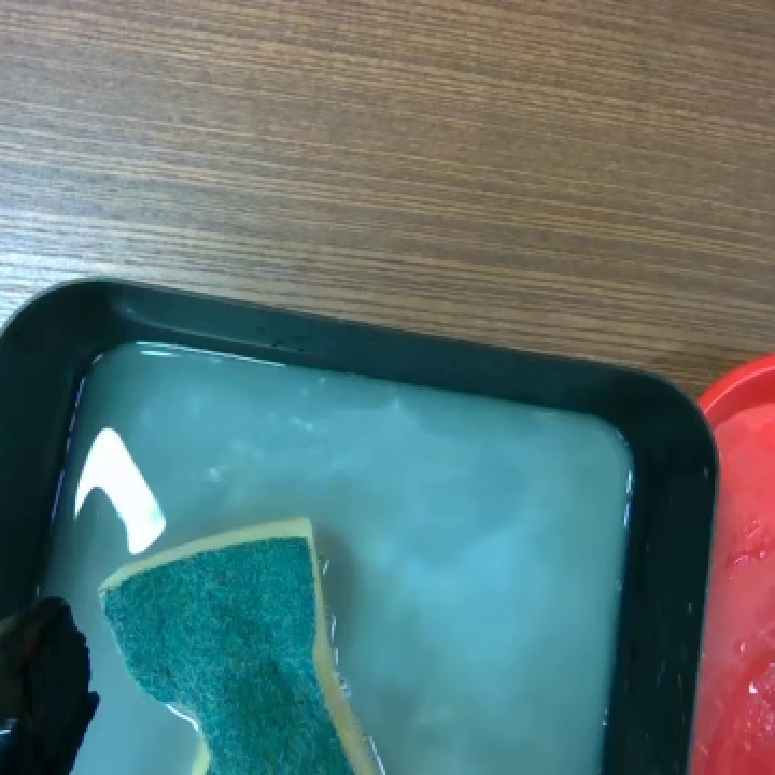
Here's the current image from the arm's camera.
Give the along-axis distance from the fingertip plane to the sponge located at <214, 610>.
6.3 centimeters.
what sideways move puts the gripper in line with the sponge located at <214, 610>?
5.5 centimeters to the left.
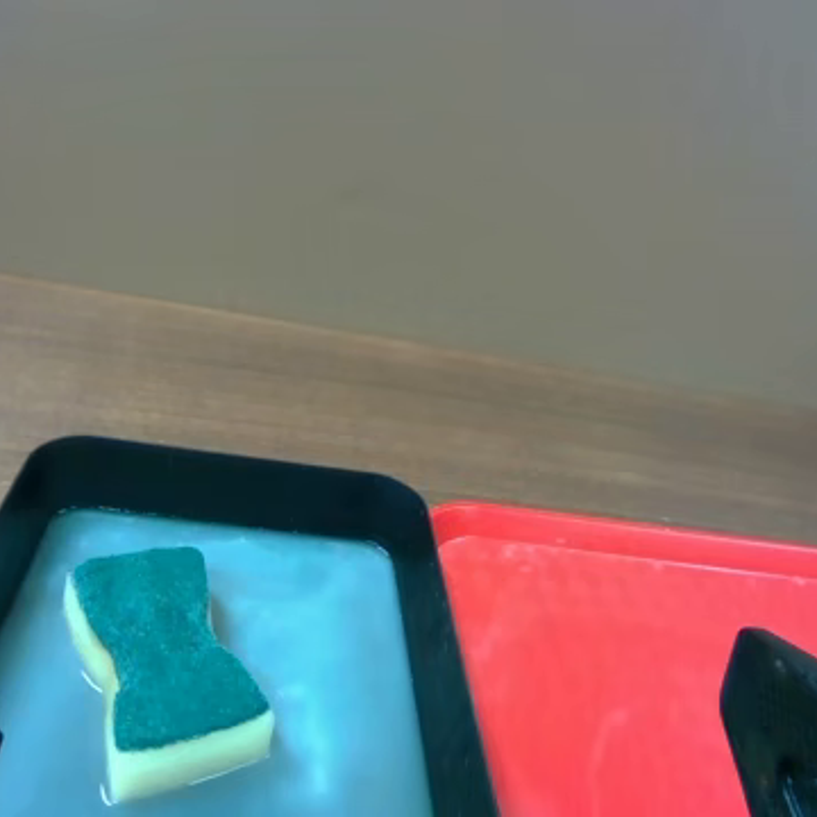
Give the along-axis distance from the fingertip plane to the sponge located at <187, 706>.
10.6 centimeters.
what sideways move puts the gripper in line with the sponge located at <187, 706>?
5.7 centimeters to the left.
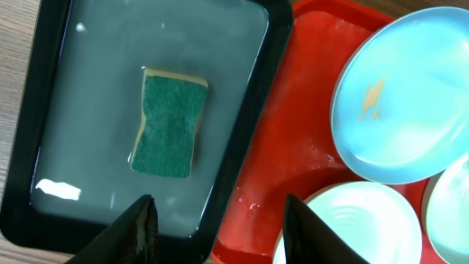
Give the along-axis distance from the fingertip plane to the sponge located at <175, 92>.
15.6 centimeters.
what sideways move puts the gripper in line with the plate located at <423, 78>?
21.3 centimeters to the right.
